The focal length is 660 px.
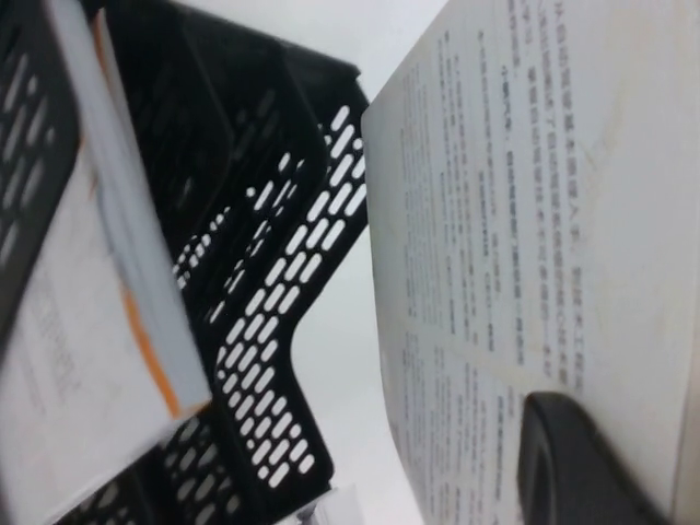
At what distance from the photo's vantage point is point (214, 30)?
384mm

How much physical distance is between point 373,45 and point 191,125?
221mm

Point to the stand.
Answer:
(273, 273)

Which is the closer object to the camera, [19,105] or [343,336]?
[19,105]

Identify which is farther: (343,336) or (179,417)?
(343,336)

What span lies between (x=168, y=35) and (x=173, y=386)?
0.189 m

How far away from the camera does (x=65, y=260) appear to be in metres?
0.250

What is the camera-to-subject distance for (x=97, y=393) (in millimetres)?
244

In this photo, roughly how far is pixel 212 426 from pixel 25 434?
0.195 meters

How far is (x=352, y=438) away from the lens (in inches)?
25.72

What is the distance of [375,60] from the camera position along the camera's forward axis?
1.647 ft

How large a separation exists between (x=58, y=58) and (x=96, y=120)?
0.091 feet

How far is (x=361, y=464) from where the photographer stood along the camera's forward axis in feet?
2.173

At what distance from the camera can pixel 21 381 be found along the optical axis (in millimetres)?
286

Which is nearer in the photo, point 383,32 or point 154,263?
point 154,263

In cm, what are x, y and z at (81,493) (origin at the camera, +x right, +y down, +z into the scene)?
(-10.4, 8.8, 26.3)

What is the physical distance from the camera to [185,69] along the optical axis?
322mm

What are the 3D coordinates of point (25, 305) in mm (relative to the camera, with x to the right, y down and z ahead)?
(-133, 14, 277)
